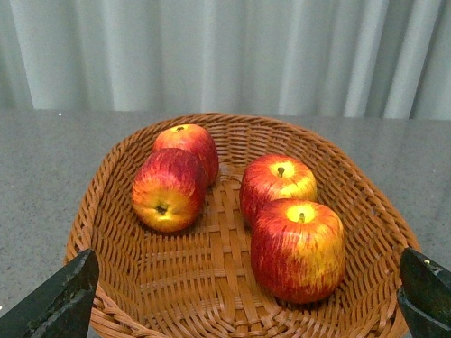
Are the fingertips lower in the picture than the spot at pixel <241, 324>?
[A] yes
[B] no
[B]
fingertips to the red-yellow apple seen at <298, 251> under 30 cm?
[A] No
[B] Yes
[B]
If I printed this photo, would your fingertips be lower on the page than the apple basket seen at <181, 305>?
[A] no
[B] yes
[A]
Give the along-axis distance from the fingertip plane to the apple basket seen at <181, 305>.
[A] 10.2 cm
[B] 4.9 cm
[A]
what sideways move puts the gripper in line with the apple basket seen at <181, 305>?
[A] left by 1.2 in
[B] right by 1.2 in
[A]
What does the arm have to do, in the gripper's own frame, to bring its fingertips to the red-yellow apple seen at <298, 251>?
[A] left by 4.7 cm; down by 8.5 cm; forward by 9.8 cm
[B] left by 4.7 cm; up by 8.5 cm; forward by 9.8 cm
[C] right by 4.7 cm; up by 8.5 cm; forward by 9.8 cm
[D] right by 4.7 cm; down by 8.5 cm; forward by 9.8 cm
[D]
